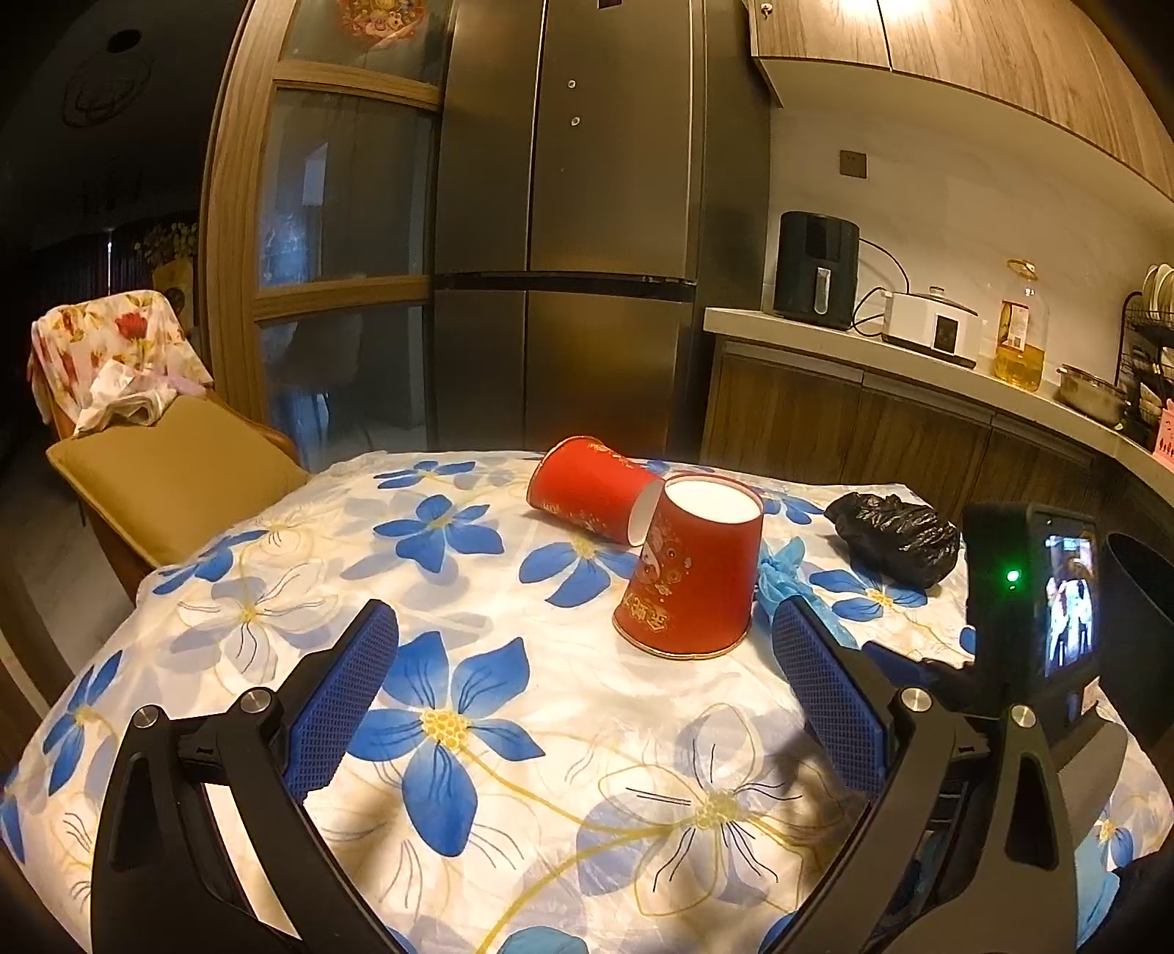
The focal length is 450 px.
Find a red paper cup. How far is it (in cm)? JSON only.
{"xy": [593, 488], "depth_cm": 30.9}
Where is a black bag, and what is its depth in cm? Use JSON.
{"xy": [899, 538], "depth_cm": 26.9}
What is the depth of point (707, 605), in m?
0.211
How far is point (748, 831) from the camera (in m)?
0.130
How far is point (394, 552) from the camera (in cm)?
28.2
